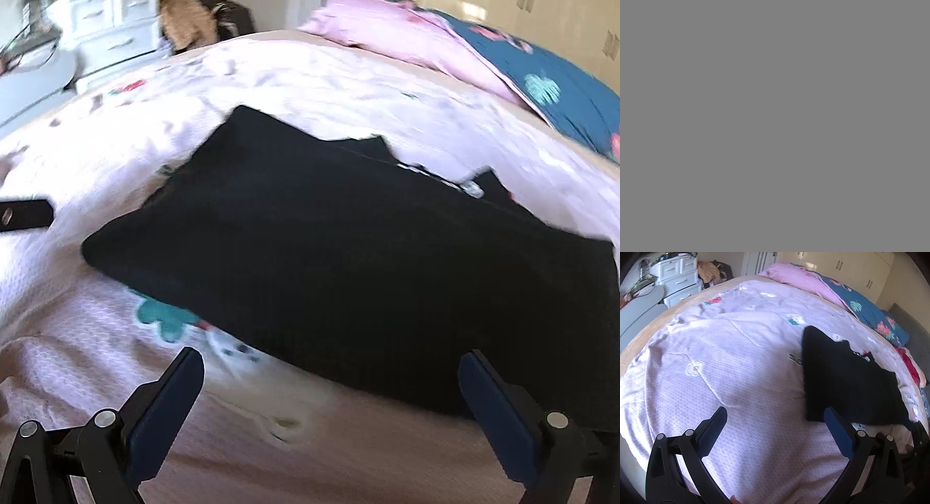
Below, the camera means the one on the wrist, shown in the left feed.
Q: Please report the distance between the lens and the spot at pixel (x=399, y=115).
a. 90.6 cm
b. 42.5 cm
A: b.
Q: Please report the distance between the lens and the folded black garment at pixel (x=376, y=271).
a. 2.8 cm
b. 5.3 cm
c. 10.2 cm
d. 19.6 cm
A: d.
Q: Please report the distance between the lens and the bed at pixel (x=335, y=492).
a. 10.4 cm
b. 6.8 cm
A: a.
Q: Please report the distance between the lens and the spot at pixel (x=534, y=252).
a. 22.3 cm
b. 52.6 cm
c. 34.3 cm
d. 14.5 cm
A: a.
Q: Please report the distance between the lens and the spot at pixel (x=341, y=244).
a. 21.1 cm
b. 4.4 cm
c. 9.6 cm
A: a.
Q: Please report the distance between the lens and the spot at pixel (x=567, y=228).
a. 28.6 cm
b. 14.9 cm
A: a.
